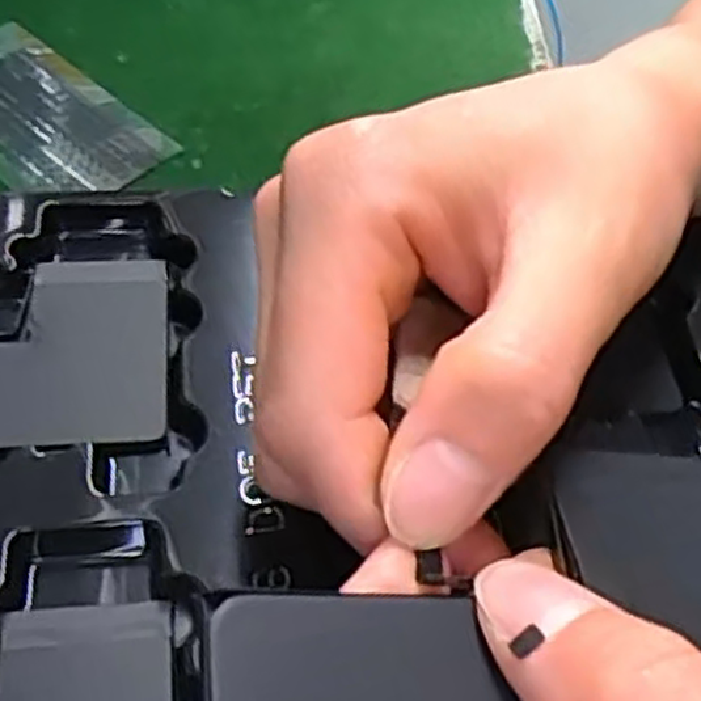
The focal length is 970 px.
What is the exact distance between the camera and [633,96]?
0.189m

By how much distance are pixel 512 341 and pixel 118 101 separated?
0.886ft

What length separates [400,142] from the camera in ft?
0.542

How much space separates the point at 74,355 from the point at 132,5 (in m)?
0.222

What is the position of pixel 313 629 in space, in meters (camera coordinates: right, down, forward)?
(-0.005, 0.038, 0.136)

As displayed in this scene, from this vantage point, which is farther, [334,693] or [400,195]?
[400,195]

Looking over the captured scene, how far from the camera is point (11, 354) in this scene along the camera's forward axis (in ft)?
0.833

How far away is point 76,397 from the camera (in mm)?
248

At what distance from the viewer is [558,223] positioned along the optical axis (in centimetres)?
16.3

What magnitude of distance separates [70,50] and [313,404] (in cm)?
28.9

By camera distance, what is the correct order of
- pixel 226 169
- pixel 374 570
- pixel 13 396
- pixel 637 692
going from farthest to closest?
1. pixel 226 169
2. pixel 13 396
3. pixel 374 570
4. pixel 637 692

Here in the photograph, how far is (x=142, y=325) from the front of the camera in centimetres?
26.3

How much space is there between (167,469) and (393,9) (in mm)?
271

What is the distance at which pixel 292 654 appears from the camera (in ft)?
0.437

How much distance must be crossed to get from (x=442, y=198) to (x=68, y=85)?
258 mm

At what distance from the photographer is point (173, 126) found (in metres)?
0.370

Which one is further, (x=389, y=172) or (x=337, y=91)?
(x=337, y=91)

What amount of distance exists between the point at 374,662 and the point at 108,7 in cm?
35.0

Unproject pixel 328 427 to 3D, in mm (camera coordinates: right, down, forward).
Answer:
(-4, 12, 153)

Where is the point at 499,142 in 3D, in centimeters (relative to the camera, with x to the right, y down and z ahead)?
(2.6, -3.6, 16.9)

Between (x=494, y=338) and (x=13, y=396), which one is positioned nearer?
(x=494, y=338)

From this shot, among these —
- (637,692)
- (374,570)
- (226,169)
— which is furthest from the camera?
(226,169)

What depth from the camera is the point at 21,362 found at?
0.253 meters
